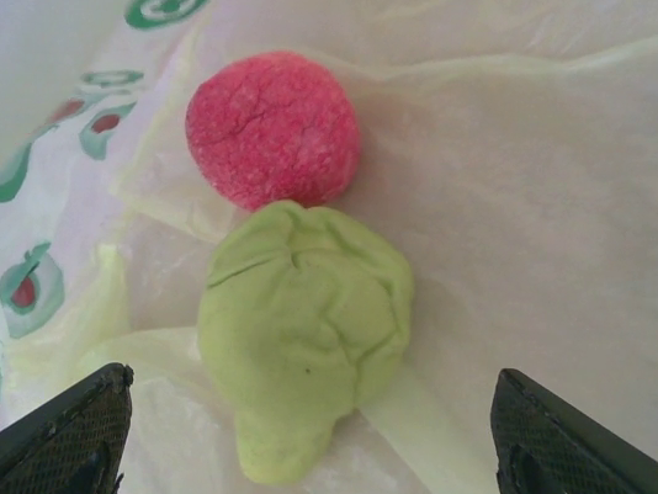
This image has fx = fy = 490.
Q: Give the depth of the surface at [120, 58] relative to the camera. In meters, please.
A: 0.321 m.
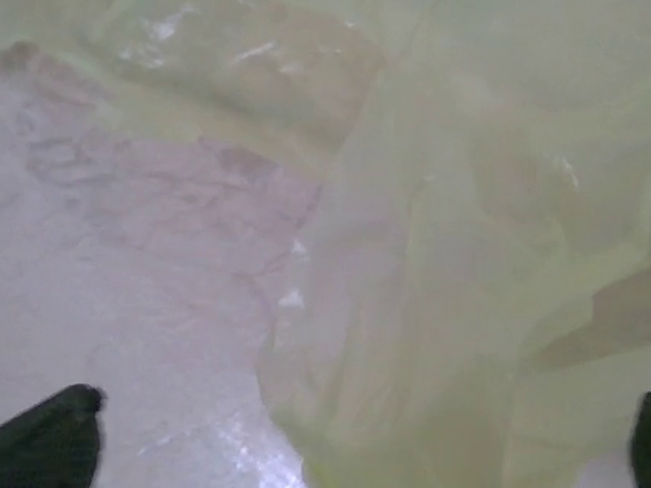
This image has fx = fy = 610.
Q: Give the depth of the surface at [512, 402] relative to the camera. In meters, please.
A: 0.168 m.
